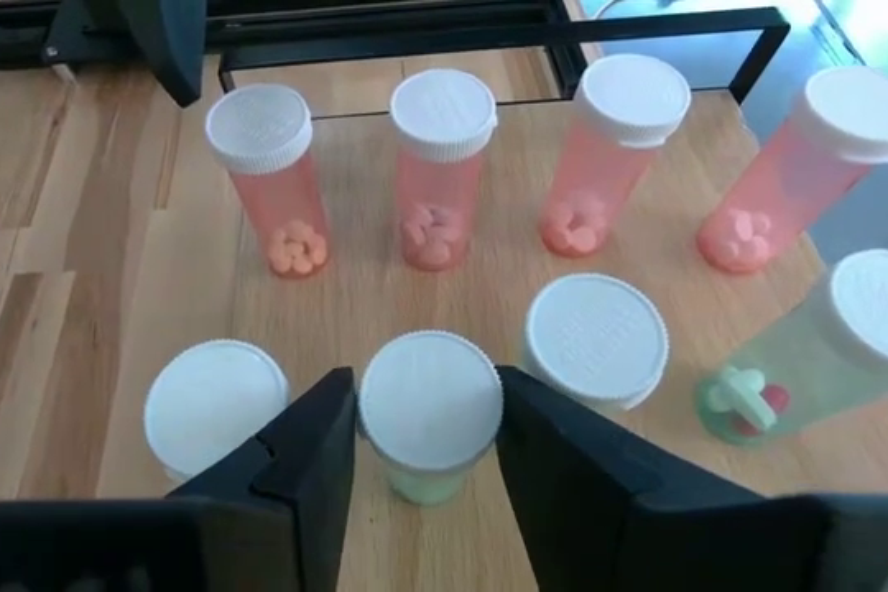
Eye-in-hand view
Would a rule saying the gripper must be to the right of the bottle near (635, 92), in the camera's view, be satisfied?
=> no
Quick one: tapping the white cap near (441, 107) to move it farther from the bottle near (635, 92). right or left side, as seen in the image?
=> right
